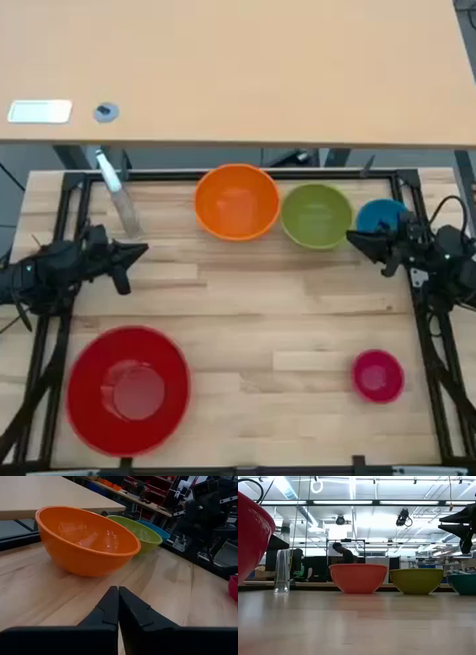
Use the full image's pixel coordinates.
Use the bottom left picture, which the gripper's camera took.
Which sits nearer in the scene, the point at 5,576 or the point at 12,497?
the point at 5,576

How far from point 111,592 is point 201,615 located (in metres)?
0.37

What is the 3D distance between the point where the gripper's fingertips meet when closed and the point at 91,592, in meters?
0.21

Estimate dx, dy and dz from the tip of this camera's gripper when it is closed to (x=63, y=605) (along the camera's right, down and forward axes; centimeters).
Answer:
(-9.4, 4.5, 14.7)

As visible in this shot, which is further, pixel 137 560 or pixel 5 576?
pixel 137 560

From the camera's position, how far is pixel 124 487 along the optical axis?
3574mm

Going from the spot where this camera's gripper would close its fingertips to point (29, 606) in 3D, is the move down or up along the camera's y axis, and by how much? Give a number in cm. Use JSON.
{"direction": "down", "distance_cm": 4.1}

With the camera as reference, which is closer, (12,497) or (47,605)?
(47,605)

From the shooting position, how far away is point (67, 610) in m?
0.25

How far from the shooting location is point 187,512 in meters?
0.52

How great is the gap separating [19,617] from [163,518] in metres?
3.43

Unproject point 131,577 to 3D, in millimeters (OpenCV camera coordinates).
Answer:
(31, 31, 413)

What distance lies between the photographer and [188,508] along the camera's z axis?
1.661 feet

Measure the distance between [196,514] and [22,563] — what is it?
0.50 meters

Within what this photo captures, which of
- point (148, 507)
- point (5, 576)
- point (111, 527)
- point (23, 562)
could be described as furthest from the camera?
point (148, 507)

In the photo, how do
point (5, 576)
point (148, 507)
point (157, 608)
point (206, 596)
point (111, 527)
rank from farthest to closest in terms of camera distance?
1. point (148, 507)
2. point (206, 596)
3. point (111, 527)
4. point (157, 608)
5. point (5, 576)

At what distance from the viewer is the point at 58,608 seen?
0.813ft

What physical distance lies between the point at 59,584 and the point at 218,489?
0.54m

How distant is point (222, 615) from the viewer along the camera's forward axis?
42.6 cm

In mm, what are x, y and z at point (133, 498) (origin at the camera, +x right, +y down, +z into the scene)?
(285, -1339, 3261)

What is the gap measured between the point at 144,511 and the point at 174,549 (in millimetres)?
2935

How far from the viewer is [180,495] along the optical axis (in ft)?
10.27

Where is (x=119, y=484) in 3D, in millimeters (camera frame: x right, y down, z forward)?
(-3, -1797, 3575)

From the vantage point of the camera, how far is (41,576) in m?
0.29

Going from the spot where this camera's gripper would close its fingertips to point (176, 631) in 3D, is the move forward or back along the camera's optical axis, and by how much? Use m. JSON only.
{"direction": "back", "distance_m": 0.071}

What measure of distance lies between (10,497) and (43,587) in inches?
14.22

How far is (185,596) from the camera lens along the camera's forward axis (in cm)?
43.9
